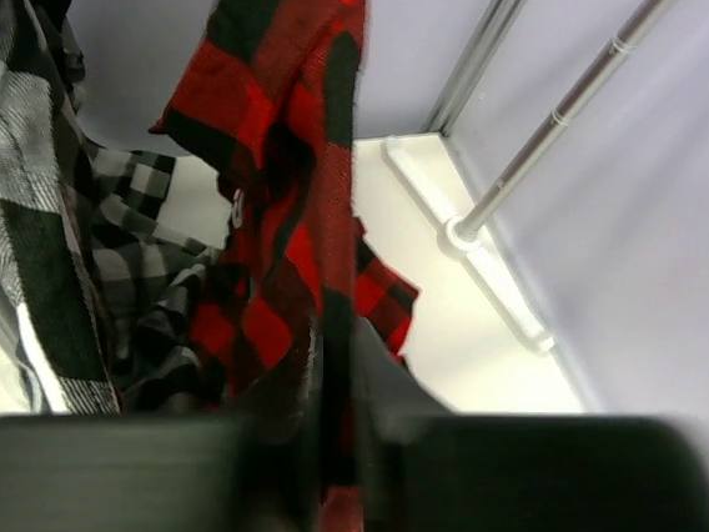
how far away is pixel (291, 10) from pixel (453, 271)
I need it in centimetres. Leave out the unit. 56.6
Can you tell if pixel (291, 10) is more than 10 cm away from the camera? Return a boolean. True
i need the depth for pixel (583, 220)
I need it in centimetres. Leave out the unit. 61.8
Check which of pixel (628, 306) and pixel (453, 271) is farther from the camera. pixel (453, 271)
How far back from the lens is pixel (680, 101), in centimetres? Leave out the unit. 48.5
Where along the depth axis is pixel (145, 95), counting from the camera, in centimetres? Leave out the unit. 60.2
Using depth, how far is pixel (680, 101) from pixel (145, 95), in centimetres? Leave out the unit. 59.9
